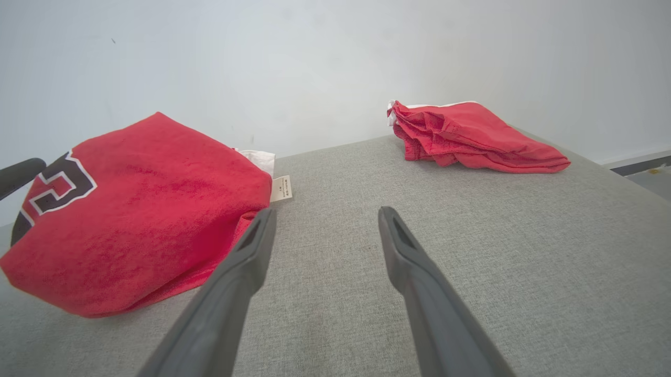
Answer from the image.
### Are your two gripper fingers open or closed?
Open, with a gap between them.

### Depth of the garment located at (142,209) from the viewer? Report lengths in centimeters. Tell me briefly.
That's 19.5 centimetres.

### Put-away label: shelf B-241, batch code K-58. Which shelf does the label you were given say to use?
Shelf B-241

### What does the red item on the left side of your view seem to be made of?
It seems to be made of soft fabric.

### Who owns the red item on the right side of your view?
I can't tell who owns it from this photo.

